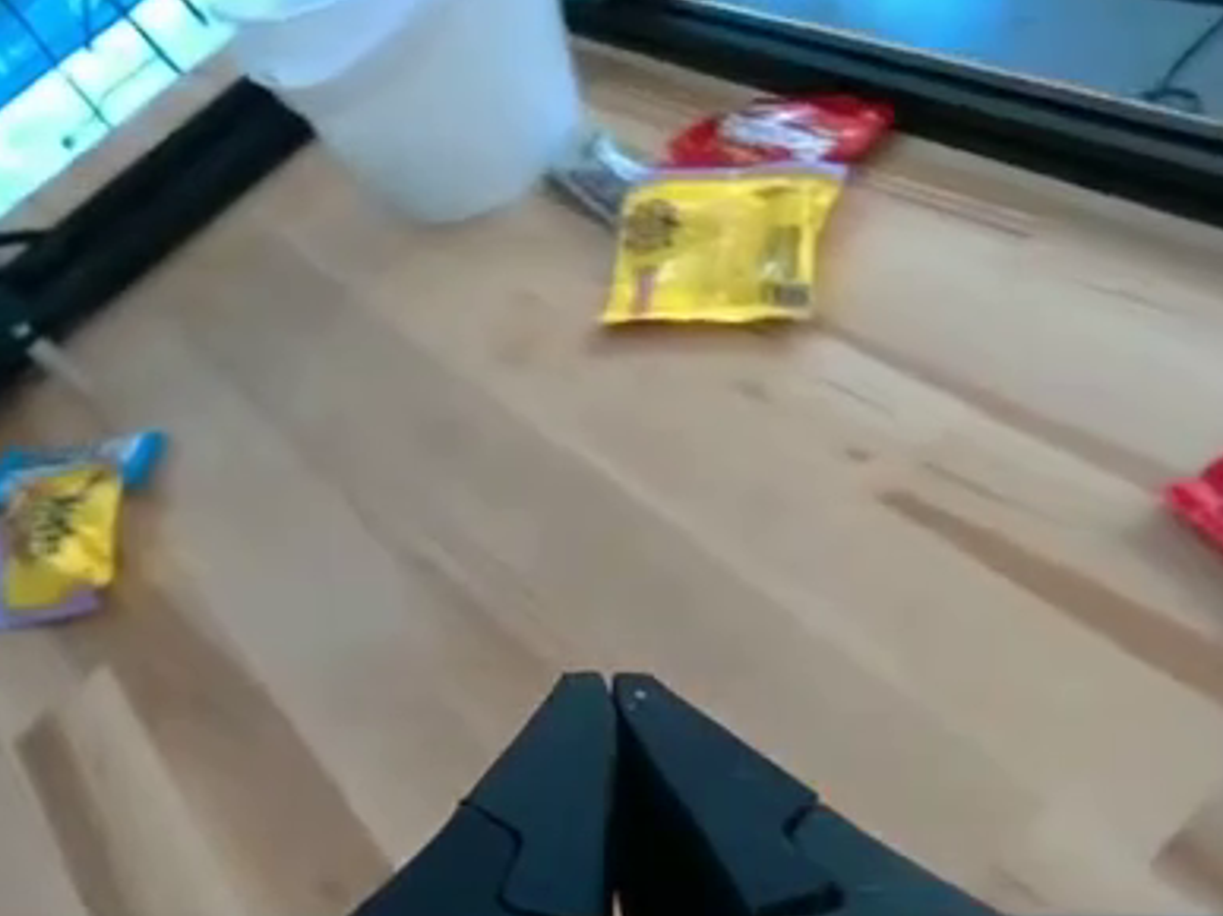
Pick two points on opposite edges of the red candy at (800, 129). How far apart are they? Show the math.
Physical span: about 8.1 cm
Opposite edges: (680, 134), (885, 127)
Span in pixels = sqrt((885 - 680)^2 + (134 - 127)^2) = 205 px
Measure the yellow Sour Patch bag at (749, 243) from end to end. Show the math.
Physical span: about 7.7 cm
Opposite edges: (622, 246), (818, 242)
Span in pixels = sqrt((818 - 622)^2 + (246 - 242)^2) = 196 px
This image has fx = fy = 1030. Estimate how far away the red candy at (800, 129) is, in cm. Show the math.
Distance = focal length * physical span / span in pixels = 1030 * 8.1 / 205 = 40.7 cm
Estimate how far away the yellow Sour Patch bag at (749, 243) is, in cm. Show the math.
Distance = focal length * physical span / span in pixels = 1030 * 7.7 / 196 = 40.5 cm
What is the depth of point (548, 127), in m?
0.452
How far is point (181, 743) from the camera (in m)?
0.354
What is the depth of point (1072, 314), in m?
0.320
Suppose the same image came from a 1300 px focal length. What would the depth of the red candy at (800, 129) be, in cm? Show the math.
Distance = focal length * physical span / span in pixels = 1300 * 8.1 / 205 = 51.4 cm
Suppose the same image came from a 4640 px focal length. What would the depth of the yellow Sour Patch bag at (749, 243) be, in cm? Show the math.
Distance = focal length * physical span / span in pixels = 4640 * 7.7 / 196 = 182.3 cm
